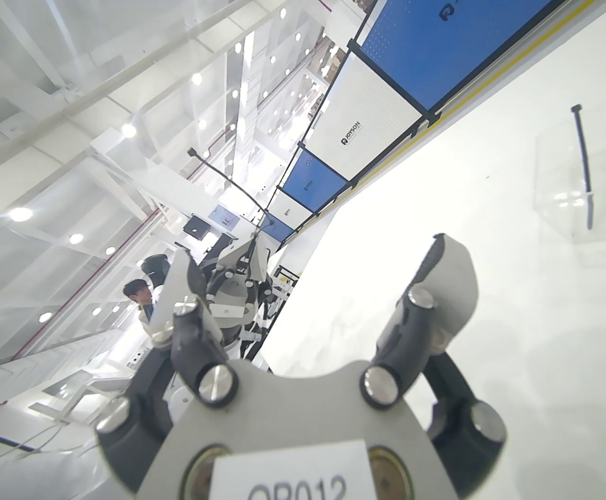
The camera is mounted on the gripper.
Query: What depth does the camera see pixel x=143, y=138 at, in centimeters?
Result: 567.8 cm
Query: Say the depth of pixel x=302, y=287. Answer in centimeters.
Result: 64.2 cm
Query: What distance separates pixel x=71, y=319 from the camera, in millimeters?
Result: 6193 mm
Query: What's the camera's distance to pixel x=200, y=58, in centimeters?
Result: 563.9 cm
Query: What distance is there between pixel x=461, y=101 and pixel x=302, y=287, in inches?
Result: 88.6 in
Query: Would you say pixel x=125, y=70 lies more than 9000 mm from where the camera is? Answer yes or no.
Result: No
